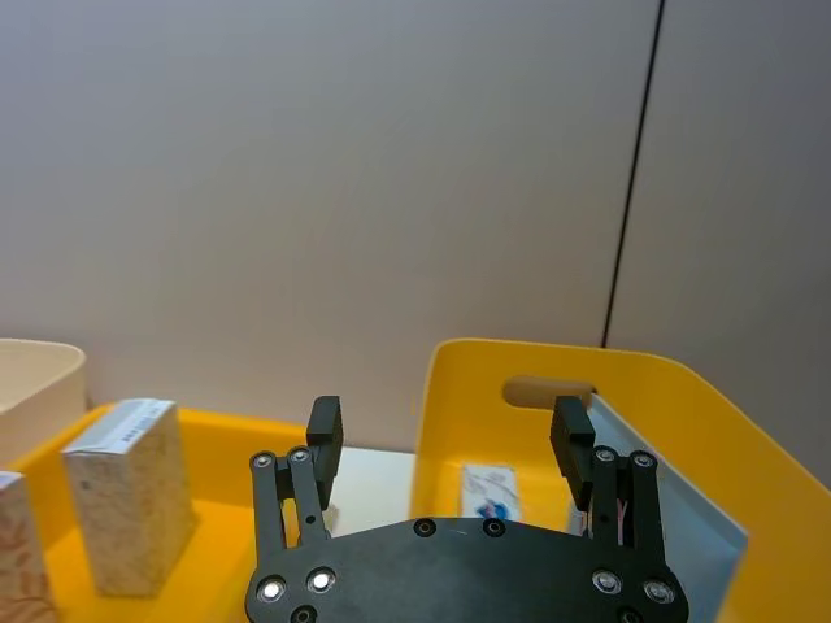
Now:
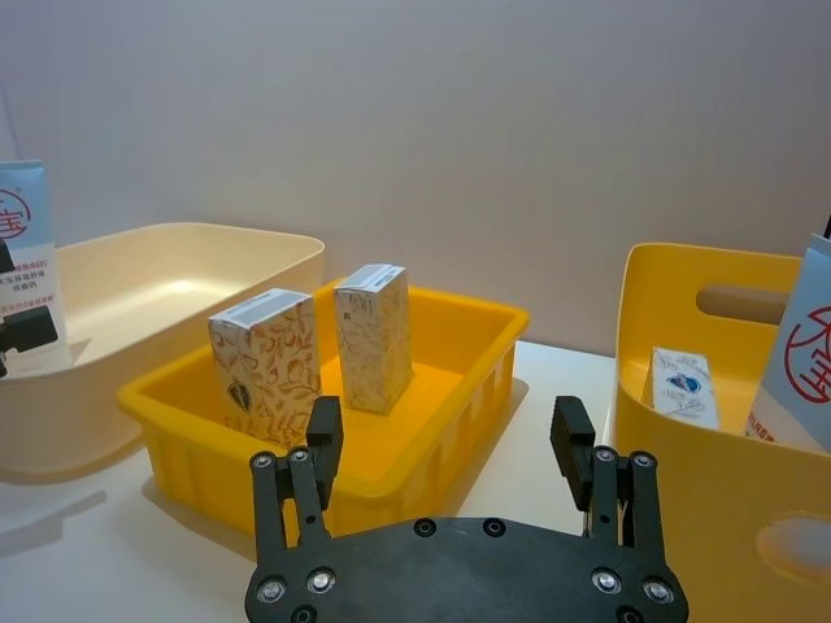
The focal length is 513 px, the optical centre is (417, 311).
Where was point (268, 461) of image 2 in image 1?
on the gripper
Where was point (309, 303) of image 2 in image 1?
[20, 484]
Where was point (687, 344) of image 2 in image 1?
[499, 438]
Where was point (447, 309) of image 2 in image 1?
[236, 437]
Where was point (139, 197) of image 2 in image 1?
out of view
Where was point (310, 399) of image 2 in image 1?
[32, 611]
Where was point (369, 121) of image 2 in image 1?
[133, 209]
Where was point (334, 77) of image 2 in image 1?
[83, 156]
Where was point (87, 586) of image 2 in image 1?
out of view
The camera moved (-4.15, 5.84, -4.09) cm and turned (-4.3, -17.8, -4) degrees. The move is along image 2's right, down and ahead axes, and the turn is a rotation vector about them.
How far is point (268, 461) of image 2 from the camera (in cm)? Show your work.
In image 1: it moves with the camera, so can't triangulate
Depth by eye ≈ 15.1 cm
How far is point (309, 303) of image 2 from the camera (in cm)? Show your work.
In image 1: (20, 484)
Lens distortion: small
Without the rotation = (20, 484) rotated by (4.3, 17.8, 4) degrees = (228, 400)
Disparity in y = 400 - 303 = 97 px
Pixels from centre = 400 - 311 = 89 px
Depth = (focal length × move down - pixels from centre × move ahead) / disparity = (513 × 5.84 - 89 × (-4.09)) / 97 = (2995.92 - (-364.01)) / 97 = 3359.93 / 97 = 34.6 cm
